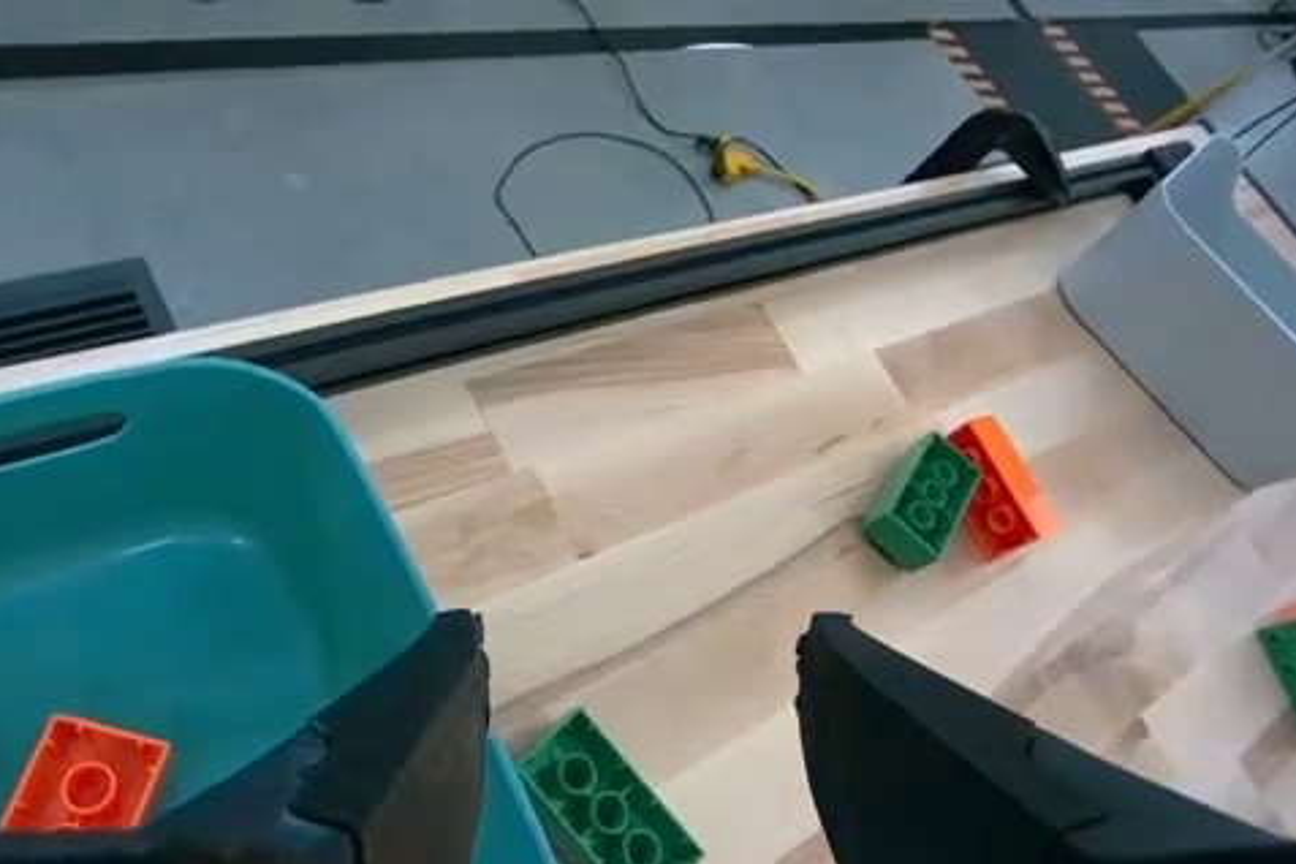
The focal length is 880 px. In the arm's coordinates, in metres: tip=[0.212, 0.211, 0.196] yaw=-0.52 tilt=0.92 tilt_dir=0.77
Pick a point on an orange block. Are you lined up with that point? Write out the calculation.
Orange block: at (96, 770)
Going straight down, the gripper lands at: (374, 861)
Offset right in the image: about -0.081 m
Offset up in the image: about 0.015 m
Image right, in the arm's axes = (cos(yaw), sin(yaw)) = (cos(-0.52), sin(-0.52)) = (0.868, -0.497)
Image up, in the arm's axes = (-sin(yaw), cos(yaw)) = (0.497, 0.868)
Move = offset right * image right + offset up * image up = -0.081 * (0.868, -0.497) + 0.015 * (0.497, 0.868) = (-0.063, 0.053) m
Goal = tip + move = (0.212, 0.211) + (-0.063, 0.053) = (0.149, 0.264) m
Length of the move = sqrt((-0.063)^2 + 0.053^2) = 0.082 m
Lined up (within 0.02 m)? 0.082 >= 0.02, so no
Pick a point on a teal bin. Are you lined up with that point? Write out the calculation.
Teal bin: at (101, 547)
Going straight down, the gripper lands at: (374, 861)
Offset right in the image: about -0.097 m
Offset up in the image: about 0.085 m
Image right, in the arm's axes = (cos(yaw), sin(yaw)) = (cos(-0.52), sin(-0.52)) = (0.868, -0.497)
Image up, in the arm's axes = (-sin(yaw), cos(yaw)) = (0.497, 0.868)
Move = offset right * image right + offset up * image up = -0.097 * (0.868, -0.497) + 0.085 * (0.497, 0.868) = (-0.042, 0.122) m
Goal = tip + move = (0.212, 0.211) + (-0.042, 0.122) = (0.170, 0.333) m
Length of the move = sqrt((-0.042)^2 + 0.122^2) = 0.129 m
Lined up (within 0.02 m)? 0.129 >= 0.02, so no
